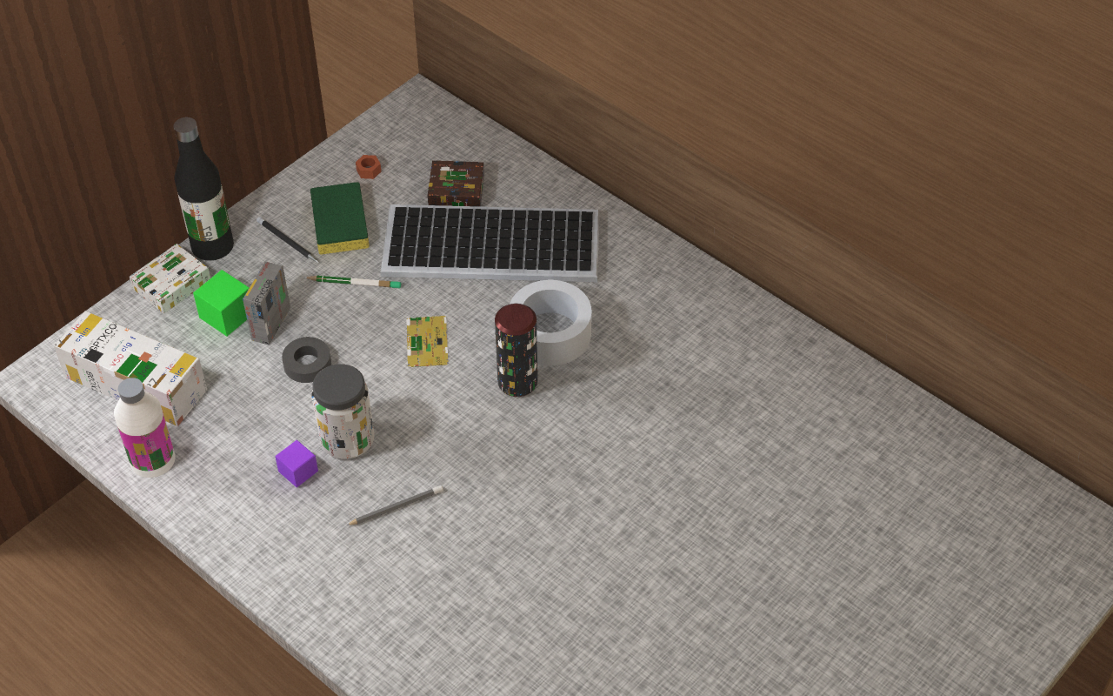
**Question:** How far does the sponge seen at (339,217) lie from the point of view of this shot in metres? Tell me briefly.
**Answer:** 2.46 metres, roughly.

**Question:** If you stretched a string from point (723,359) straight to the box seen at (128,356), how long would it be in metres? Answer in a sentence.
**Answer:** The distance is about 0.78 metres.

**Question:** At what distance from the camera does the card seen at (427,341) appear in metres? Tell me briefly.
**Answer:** 2.35 metres.

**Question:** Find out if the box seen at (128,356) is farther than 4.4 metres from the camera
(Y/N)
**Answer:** N

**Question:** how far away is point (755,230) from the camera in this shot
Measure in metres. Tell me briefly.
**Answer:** Close to 2.36 metres.

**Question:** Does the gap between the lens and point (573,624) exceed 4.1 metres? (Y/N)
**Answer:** N

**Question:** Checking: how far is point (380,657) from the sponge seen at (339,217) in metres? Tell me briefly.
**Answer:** approx 0.69 metres

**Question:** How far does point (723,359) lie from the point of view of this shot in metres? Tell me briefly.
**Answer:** Estimated at 2.33 metres.

